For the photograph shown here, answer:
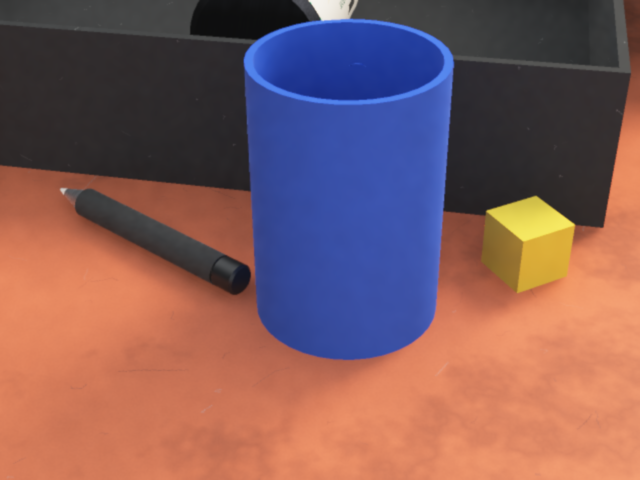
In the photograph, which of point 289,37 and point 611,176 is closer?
point 289,37

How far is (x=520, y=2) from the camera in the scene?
0.674 metres

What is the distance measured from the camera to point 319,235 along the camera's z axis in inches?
13.71

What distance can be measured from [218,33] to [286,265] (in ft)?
0.663

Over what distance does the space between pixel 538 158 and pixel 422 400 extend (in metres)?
0.135

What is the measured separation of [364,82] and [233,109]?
8.8 cm

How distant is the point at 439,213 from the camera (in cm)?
36.8

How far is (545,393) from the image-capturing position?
362 millimetres

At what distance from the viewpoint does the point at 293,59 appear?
1.238 ft

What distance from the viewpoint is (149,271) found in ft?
1.397

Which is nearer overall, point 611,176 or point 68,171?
point 611,176

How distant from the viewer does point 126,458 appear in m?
0.337

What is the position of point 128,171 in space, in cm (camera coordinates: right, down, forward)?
(-9.3, -3.3, 48.8)

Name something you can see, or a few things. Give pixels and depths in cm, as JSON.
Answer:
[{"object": "marker", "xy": [161, 240], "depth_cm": 42.5}]

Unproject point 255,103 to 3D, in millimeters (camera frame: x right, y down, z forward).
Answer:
(-22, -46, 339)

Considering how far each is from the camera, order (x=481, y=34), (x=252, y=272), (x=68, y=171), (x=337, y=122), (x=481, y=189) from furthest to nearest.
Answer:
(x=481, y=34) → (x=68, y=171) → (x=481, y=189) → (x=252, y=272) → (x=337, y=122)

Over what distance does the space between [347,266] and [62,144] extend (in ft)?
0.646

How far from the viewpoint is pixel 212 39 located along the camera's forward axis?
44.2cm
